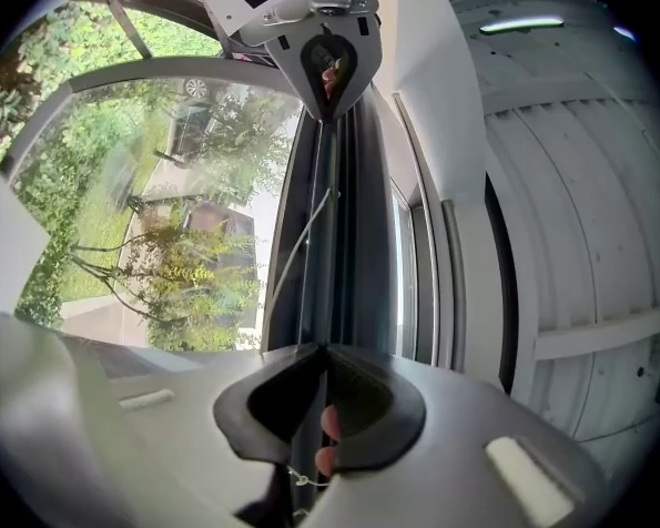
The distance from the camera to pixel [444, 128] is 34.8 cm.
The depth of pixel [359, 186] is 14.7 cm.
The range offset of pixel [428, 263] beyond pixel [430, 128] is 32.7 cm.
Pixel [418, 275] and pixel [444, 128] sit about 57.0 cm from each other.
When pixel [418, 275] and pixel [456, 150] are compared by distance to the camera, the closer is pixel [456, 150].
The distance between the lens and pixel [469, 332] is 54.2 cm.
